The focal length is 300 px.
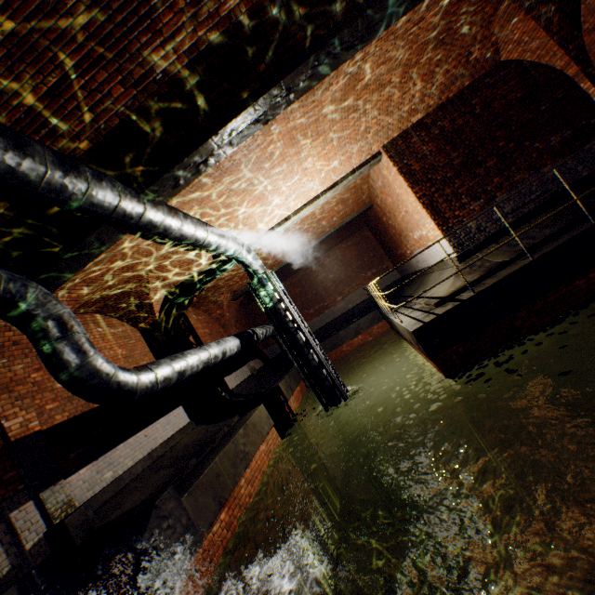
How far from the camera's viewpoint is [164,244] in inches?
285

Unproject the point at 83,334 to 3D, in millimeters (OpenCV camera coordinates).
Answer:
(-3239, 555, 4496)

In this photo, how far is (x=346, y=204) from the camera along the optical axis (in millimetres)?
12680

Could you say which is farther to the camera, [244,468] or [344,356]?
[344,356]

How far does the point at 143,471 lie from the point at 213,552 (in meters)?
2.92

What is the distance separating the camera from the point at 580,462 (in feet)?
18.9

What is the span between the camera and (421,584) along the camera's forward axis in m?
6.74

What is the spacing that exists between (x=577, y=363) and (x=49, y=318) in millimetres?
9131

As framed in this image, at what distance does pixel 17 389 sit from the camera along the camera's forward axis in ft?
18.0

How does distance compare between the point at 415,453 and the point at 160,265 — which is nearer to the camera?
the point at 160,265

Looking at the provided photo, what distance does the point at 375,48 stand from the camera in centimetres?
501

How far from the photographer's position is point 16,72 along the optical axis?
2.81 meters

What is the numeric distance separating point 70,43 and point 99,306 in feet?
22.6

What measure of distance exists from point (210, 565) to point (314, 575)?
11.1 ft

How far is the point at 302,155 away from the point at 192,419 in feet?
27.1

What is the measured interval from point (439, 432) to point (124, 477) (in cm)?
1025

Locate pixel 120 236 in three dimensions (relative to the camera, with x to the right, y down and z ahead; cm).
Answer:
(-307, -106, 516)

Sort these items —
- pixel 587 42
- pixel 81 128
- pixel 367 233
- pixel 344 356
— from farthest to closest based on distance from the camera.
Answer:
pixel 367 233, pixel 344 356, pixel 587 42, pixel 81 128

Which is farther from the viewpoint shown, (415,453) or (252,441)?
(415,453)

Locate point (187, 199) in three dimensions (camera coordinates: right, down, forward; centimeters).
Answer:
(-217, -193, 586)

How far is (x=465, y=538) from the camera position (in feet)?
23.2

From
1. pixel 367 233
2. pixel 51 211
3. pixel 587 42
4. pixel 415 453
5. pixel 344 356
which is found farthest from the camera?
pixel 367 233

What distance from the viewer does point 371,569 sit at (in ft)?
24.4
